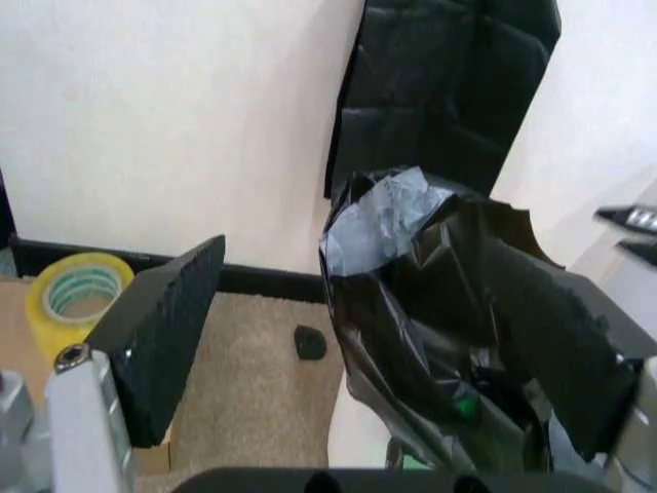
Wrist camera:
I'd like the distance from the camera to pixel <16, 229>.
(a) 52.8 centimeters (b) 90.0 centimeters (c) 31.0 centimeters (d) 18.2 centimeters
(a) 52.8 centimeters
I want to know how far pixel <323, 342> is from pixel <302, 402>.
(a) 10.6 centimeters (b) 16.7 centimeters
(a) 10.6 centimeters
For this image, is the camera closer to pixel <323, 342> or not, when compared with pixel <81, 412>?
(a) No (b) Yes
(a) No
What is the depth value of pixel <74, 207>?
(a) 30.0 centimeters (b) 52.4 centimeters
(b) 52.4 centimeters
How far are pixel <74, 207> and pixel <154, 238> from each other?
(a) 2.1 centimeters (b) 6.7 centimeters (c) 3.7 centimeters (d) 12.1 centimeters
(d) 12.1 centimeters
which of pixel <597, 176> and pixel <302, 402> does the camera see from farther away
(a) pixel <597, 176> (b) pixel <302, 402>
(a) pixel <597, 176>
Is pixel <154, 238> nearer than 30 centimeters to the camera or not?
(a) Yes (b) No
(b) No
